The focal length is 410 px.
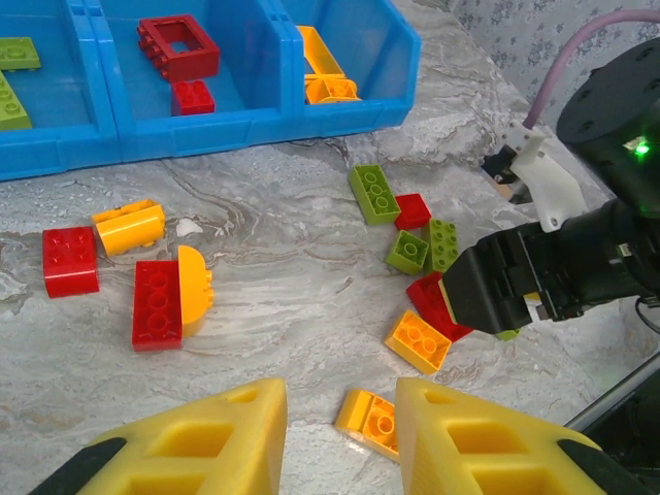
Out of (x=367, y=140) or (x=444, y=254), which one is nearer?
(x=444, y=254)

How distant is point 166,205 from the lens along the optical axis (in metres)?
0.357

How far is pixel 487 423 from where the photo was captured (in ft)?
0.225

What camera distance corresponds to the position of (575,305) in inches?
9.93

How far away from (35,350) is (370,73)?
43.2 cm

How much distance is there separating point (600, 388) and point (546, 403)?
78 millimetres

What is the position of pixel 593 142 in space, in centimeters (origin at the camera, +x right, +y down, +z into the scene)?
(11.3, -4.6, 17.5)

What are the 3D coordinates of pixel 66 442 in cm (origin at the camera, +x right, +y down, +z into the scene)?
(-16.8, 12.2, 25.1)

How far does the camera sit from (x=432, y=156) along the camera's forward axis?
1.675 ft

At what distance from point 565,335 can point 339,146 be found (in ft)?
1.053

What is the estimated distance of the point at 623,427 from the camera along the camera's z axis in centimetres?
38.0

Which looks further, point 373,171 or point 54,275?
point 373,171

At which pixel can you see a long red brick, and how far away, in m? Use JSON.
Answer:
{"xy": [157, 304], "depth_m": 0.290}

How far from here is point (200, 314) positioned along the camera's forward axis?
28.6 centimetres

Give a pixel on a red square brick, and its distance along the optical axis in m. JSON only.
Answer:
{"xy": [69, 260], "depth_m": 0.286}

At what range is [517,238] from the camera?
25.0cm

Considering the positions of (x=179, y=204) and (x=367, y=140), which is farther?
(x=367, y=140)

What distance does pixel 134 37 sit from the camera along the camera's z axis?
443mm

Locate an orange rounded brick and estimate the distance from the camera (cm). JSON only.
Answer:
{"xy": [130, 227], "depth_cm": 30.2}

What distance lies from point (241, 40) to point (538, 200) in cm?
33.4
